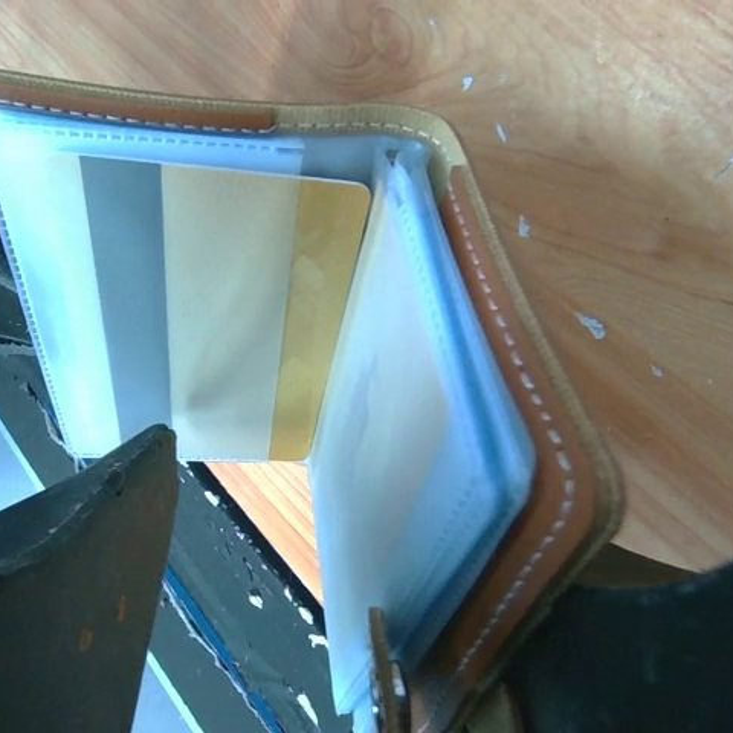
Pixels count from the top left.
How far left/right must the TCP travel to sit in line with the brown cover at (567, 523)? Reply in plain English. Roughly 3.0 centimetres right for the brown cover.
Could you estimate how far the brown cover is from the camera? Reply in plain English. The camera is 6.2 centimetres from the brown cover.
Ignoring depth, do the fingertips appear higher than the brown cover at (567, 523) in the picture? Yes.
